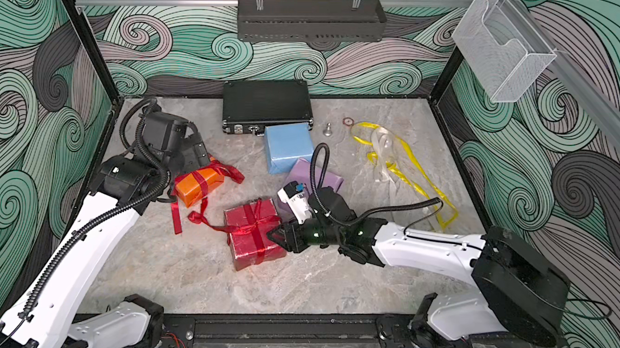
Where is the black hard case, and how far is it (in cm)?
(257, 105), 116.1 cm
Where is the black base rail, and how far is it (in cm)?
(205, 328), 77.5 cm
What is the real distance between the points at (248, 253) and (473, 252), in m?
0.480
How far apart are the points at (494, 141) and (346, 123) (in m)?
0.425
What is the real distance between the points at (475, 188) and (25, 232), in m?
1.261
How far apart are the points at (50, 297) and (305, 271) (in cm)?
59.8
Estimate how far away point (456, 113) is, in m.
1.156
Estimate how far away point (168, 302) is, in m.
0.800
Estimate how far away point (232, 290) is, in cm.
81.8
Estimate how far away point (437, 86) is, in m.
1.230
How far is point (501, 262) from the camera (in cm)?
48.7
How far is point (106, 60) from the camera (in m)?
1.154
